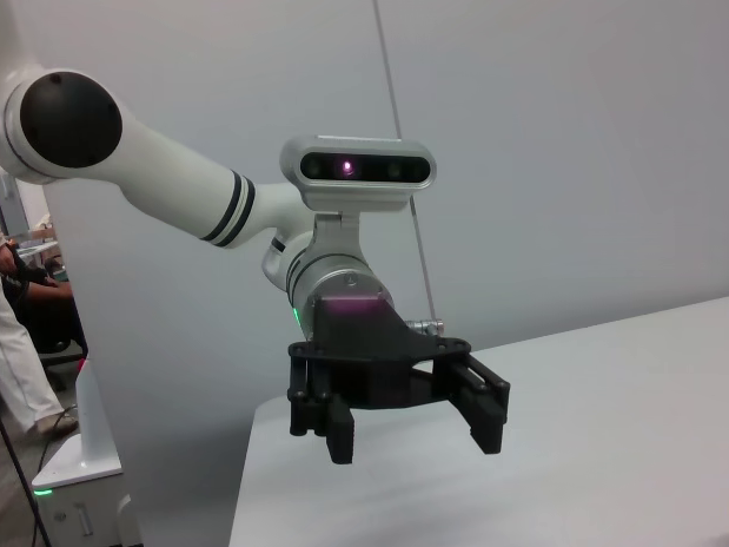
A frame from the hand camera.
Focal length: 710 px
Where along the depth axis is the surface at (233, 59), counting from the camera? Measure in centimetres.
Somewhere near 81.2 cm.
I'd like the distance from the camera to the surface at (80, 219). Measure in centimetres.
Looks like 82.1 cm.
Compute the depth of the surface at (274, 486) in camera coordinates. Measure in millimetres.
The depth is 646 mm.
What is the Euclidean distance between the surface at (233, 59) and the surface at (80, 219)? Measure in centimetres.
It's about 25.2 cm.
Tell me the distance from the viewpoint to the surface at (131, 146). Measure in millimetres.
The depth is 480 mm.
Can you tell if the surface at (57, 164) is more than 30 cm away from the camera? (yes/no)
yes
